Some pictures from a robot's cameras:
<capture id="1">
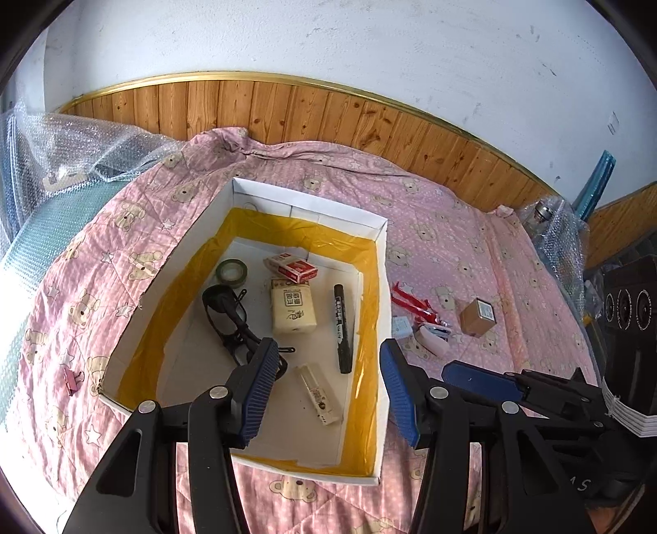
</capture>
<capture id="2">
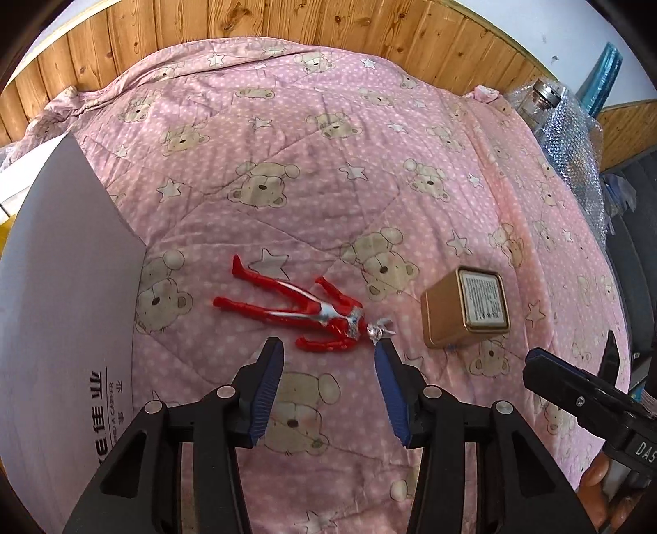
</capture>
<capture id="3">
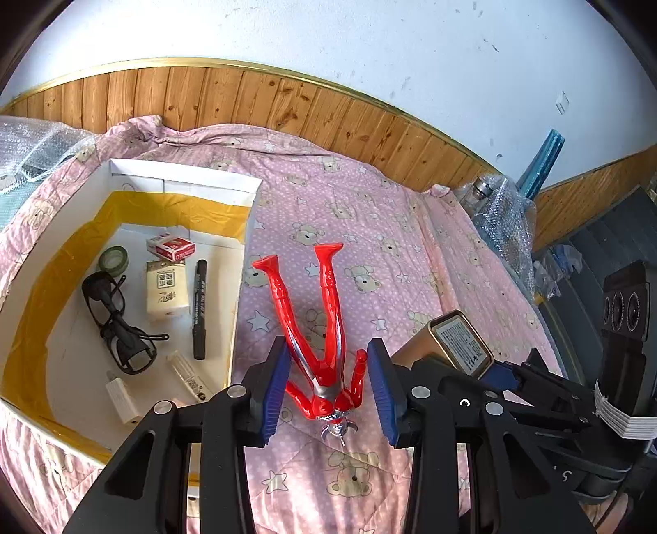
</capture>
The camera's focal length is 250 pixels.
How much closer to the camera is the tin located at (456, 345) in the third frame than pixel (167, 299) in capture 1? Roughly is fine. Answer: 9 cm.
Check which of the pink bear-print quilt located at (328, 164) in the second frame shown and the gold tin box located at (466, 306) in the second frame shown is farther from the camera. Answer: The pink bear-print quilt.
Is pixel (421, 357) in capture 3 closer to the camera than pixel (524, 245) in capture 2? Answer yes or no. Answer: Yes.
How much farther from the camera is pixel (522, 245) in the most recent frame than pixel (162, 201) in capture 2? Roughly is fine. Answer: 57 cm.
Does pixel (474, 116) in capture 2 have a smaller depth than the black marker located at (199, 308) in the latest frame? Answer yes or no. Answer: No.
